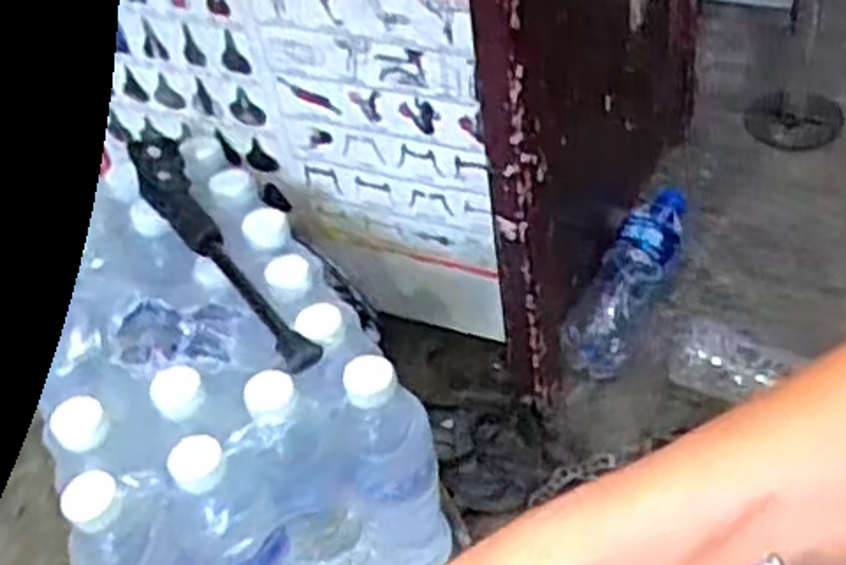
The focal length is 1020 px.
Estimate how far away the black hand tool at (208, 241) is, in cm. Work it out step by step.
Edges: (138, 138), (301, 370)
Physical size across the line of sight ≈ 20.5 cm
Apparent size = √((301 − 138)² + (370 − 138)²) = 284 px
Distance = focal length × physical size / apparent size = 1020 × 20.5 / 284 = 73.6 cm
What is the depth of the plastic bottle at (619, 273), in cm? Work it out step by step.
Edges: (679, 190), (577, 374)
Physical size across the line of sight ≈ 19.8 cm
Apparent size = √((679 − 577)² + (374 − 190)²) = 210 px
Distance = focal length × physical size / apparent size = 1020 × 19.8 / 210 = 96.2 cm
